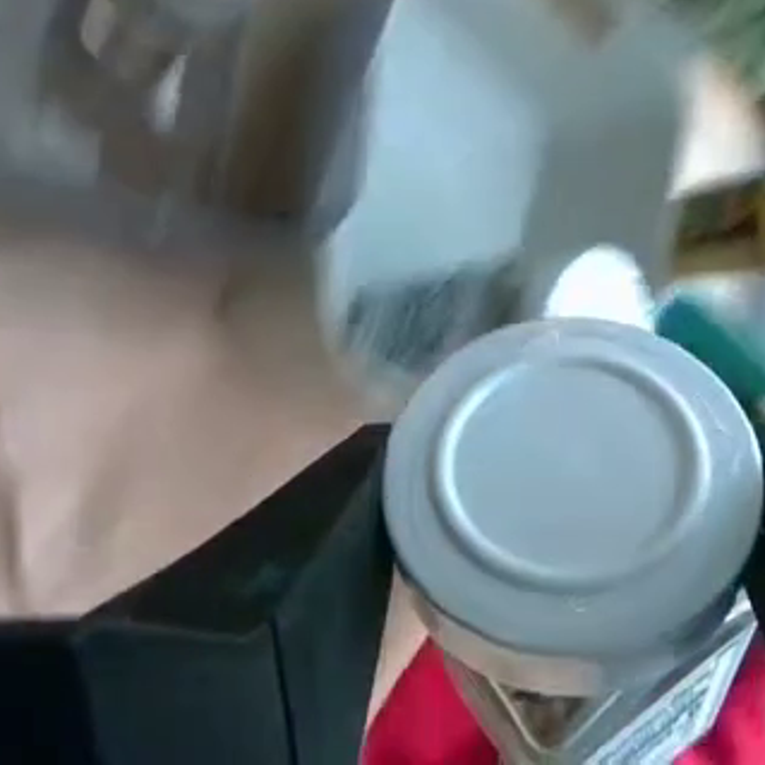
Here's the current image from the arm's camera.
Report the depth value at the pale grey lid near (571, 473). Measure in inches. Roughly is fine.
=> 4 in
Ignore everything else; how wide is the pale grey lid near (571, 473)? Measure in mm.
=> 43 mm
